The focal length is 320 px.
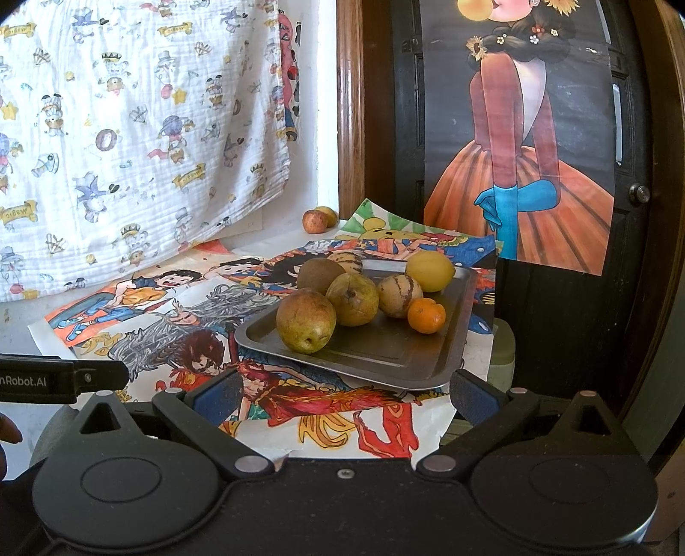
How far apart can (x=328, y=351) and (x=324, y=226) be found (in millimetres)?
531

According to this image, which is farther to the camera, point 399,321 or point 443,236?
point 443,236

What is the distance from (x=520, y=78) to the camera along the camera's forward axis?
2.149ft

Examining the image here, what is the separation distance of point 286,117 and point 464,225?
1.943 ft

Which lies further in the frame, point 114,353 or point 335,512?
point 114,353

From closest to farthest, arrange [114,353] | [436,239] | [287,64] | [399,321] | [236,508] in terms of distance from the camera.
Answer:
[236,508] < [114,353] < [399,321] < [436,239] < [287,64]

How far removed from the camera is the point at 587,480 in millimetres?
40

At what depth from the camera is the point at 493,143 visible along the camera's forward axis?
775mm

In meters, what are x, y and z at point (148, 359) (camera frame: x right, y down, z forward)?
(-0.172, 0.057, 0.238)

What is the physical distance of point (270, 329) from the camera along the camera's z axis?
32.1 centimetres

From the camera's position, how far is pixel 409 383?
0.700 ft

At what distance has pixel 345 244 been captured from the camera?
2.009 feet

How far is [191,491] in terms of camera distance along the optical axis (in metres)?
0.044

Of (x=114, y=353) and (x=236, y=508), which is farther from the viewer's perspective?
(x=114, y=353)

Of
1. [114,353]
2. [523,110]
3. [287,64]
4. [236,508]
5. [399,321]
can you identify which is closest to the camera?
[236,508]

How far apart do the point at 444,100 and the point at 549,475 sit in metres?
0.998

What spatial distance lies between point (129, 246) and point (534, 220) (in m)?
0.969

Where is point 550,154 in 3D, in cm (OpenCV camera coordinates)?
(57.7, -39.4, 70.2)

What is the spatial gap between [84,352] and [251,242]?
0.482 m

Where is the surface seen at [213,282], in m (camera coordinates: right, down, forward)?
(-0.186, -0.018, 0.425)

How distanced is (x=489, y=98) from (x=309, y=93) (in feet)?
1.676

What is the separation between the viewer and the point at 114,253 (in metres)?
0.386

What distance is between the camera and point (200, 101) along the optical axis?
44.2 cm
